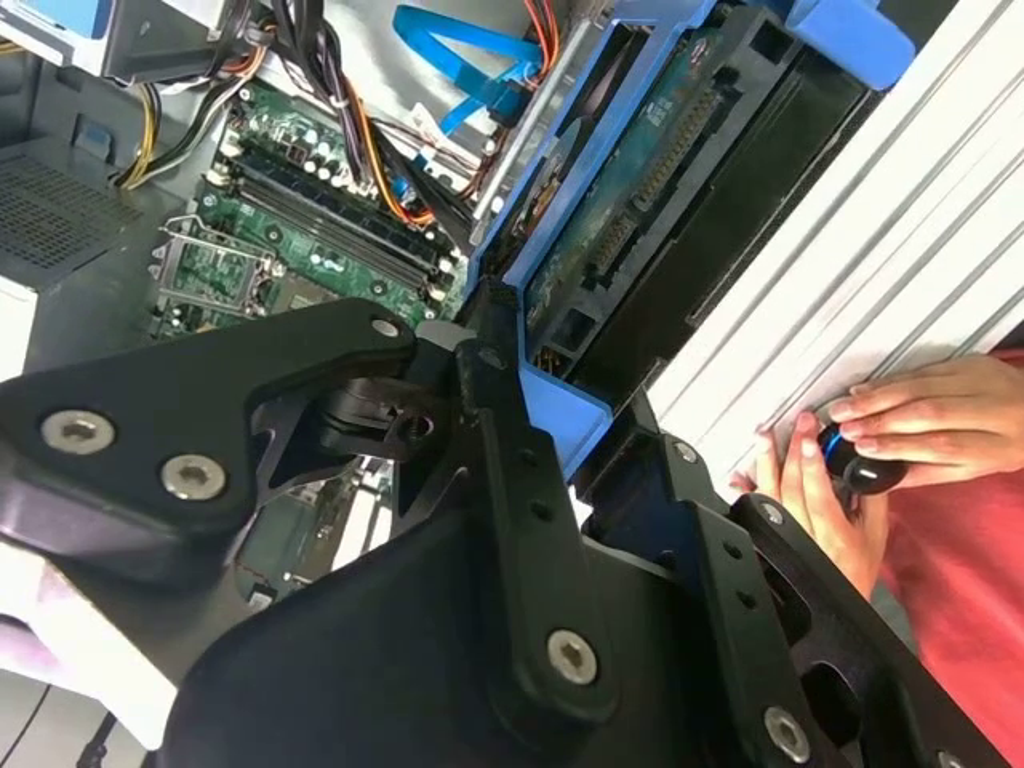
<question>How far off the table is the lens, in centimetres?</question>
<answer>approx. 41.9 cm</answer>
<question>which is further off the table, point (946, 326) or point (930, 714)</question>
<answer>point (930, 714)</answer>
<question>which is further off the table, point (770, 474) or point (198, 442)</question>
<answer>point (198, 442)</answer>
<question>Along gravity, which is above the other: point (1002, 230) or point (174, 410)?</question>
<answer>point (174, 410)</answer>
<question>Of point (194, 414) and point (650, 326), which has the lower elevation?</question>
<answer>point (650, 326)</answer>
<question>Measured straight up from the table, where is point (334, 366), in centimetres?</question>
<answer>approx. 33.3 cm</answer>
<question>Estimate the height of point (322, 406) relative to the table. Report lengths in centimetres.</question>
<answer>approx. 32.9 cm</answer>
